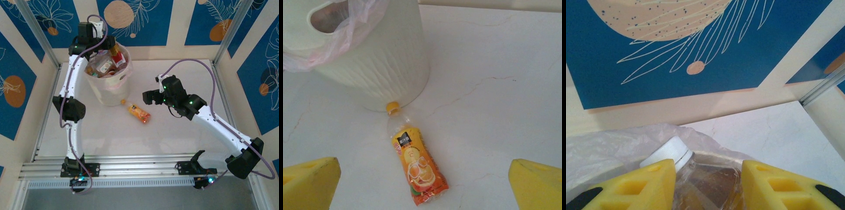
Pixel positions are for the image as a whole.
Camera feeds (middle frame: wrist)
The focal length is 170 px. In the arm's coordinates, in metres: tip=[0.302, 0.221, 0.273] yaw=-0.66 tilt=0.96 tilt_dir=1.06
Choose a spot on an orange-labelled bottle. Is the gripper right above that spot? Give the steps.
Orange-labelled bottle: pixel (419, 168)
Where the gripper would land: (451, 185)
Gap right in the picture ≈ -0.050 m
Gap up in the picture ≈ 0.023 m
Picture right, in the arm's axes = (cos(yaw), sin(yaw)) = (cos(-0.66), sin(-0.66)) = (0.790, -0.613)
Picture up, in the arm's axes = (-sin(yaw), cos(yaw)) = (0.613, 0.790)
Move = gap right × picture right + gap up × picture up = -0.050 × (0.790, -0.613) + 0.023 × (0.613, 0.790) = (-0.025, 0.049) m
New position = tip + move = (0.302, 0.221) + (-0.025, 0.049) = (0.277, 0.270) m
Distance to move = √((-0.025)² + 0.049²) = 0.055 m
Lined up (within 0.02 m)? 0.055 ≥ 0.02, so no
